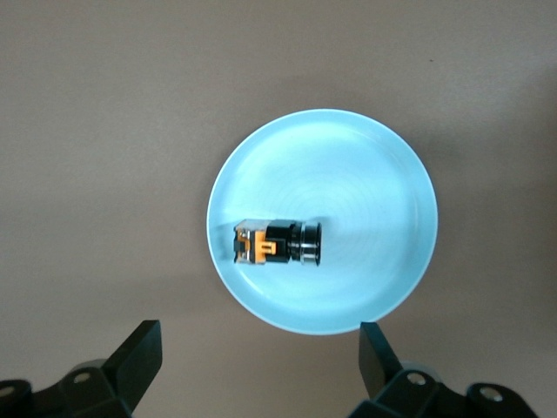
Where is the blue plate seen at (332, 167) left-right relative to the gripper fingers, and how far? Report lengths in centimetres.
It's 5.2 centimetres right.
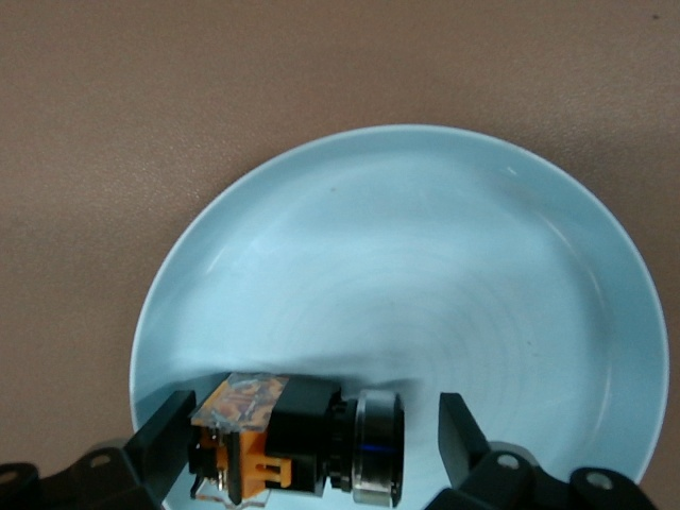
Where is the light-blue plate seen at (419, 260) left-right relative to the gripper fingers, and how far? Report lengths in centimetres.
It's 3.8 centimetres right.
